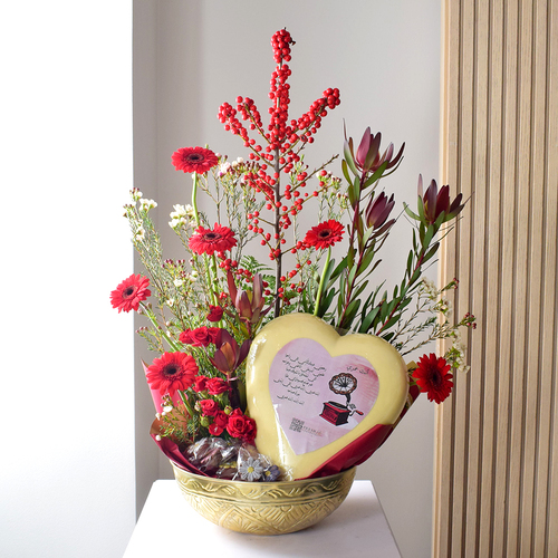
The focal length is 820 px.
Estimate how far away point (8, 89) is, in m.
1.588
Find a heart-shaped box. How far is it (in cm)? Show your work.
Pixel: (320, 392)
Endpoints: (247, 391), (406, 394)
Apparent span = sqrt((406 - 247)**2 + (394 - 391)**2) = 159 px
Real span ~ 21.5 cm
Depth = focal length * real span / apparent span = 820 * 21.5 / 159 = 110.9 cm
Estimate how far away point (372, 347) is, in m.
1.102
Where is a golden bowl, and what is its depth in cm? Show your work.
Pixel: (265, 500)
Endpoints: (186, 500), (343, 500)
Apparent span = 343 - 186 = 157 px
Real span ~ 20.9 cm
Depth = focal length * real span / apparent span = 820 * 20.9 / 157 = 109.2 cm
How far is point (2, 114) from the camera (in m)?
1.594
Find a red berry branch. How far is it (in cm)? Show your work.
Pixel: (278, 154)
Endpoints: (276, 315), (282, 29)
Apparent span = sqrt((282 - 276)**2 + (315 - 29)**2) = 286 px
Real span ~ 39.6 cm
Depth = focal length * real span / apparent span = 820 * 39.6 / 286 = 113.5 cm
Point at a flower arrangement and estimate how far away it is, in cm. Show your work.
Pixel: (288, 277)
Endpoints: (154, 434), (378, 133)
Apparent span = sqrt((378 - 154)**2 + (434 - 133)**2) = 375 px
Real span ~ 53.2 cm
Depth = focal length * real span / apparent span = 820 * 53.2 / 375 = 116.3 cm
